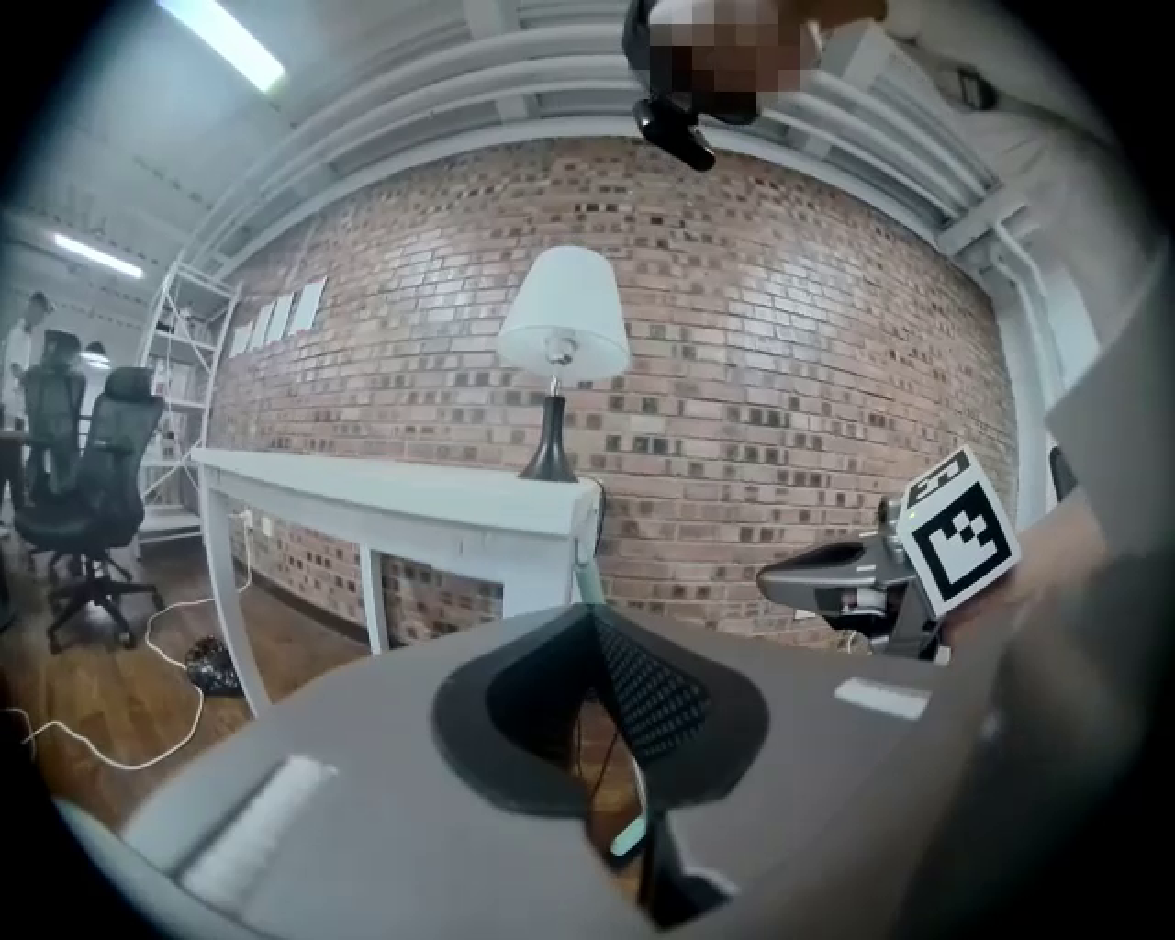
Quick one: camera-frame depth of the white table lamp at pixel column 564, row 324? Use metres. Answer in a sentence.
The depth of the white table lamp at pixel column 564, row 324 is 0.318 metres.
